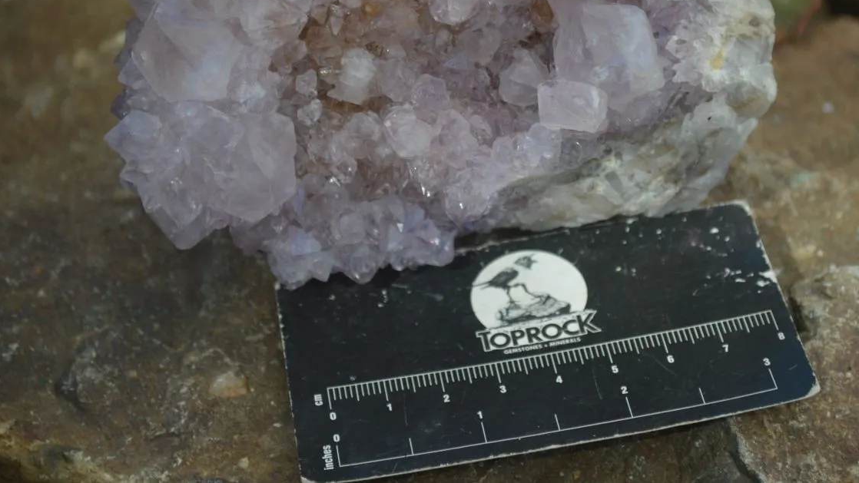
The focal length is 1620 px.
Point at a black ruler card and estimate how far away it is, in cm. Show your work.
Position in the image: (538, 345)
Edge pixels: (291, 388), (781, 304)
Apparent size = √((781 - 291)² + (388 - 304)²) = 497 px
True size ≈ 9.0 cm
Depth = focal length · true size / apparent size = 1620 · 9.0 / 497 = 29.3 cm
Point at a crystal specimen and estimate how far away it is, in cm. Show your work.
Position in the image: (438, 67)
Edge pixels: (117, 110), (768, 26)
Apparent size = √((768 - 117)² + (110 - 26)²) = 656 px
True size ≈ 11.6 cm
Depth = focal length · true size / apparent size = 1620 · 11.6 / 656 = 28.6 cm
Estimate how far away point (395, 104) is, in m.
0.289
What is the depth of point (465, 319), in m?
0.297
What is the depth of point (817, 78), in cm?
36.4
